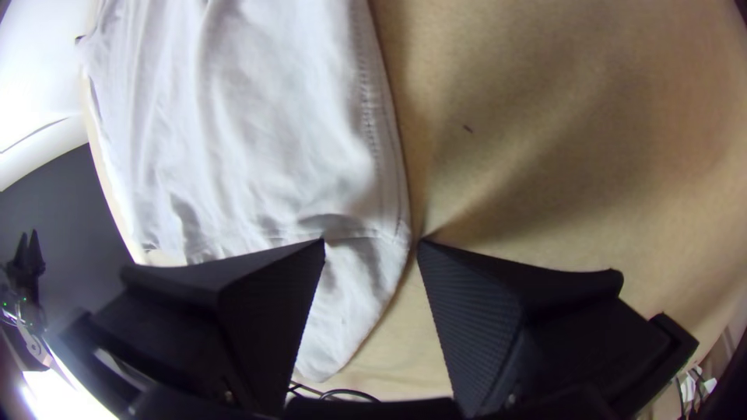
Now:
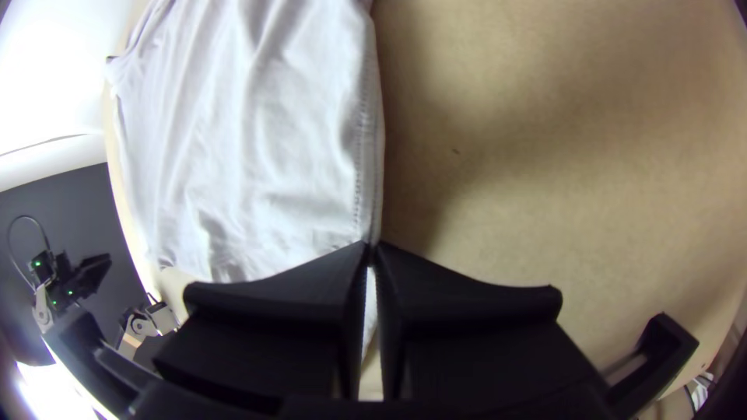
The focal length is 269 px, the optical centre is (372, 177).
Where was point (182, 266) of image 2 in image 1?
[165, 249]
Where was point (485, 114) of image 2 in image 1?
[509, 82]
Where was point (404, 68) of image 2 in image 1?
[397, 14]
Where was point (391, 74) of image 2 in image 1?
[379, 22]
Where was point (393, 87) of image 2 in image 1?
[382, 40]
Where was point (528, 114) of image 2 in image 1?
[565, 87]
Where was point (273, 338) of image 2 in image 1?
on the gripper
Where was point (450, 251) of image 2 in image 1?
hidden
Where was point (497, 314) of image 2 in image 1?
on the gripper
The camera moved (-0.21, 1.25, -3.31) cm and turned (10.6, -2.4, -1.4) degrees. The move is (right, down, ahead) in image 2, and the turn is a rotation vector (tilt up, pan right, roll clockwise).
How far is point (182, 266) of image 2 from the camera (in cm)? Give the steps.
Match in image 1: (165, 249)
Lens distortion: too large to triangulate
Estimated depth ≈ 27.0 cm
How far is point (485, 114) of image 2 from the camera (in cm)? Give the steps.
Match in image 1: (509, 82)
Lens distortion: too large to triangulate
Estimated depth ≈ 11.2 cm
